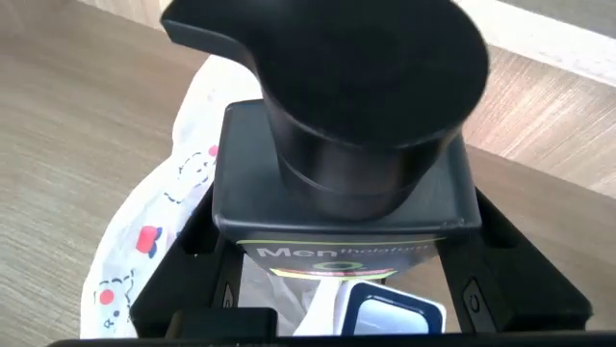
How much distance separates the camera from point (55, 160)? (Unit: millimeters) The depth is 373 mm.
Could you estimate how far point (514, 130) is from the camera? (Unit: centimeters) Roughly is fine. 42 cm.
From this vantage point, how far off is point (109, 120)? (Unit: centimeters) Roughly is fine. Point (109, 120) sits about 41 cm away.
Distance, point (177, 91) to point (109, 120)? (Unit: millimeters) I get 99 mm.
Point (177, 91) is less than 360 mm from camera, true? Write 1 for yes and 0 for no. 0
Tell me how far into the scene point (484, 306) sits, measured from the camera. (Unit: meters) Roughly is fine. It's roughly 0.08 m from the lens.
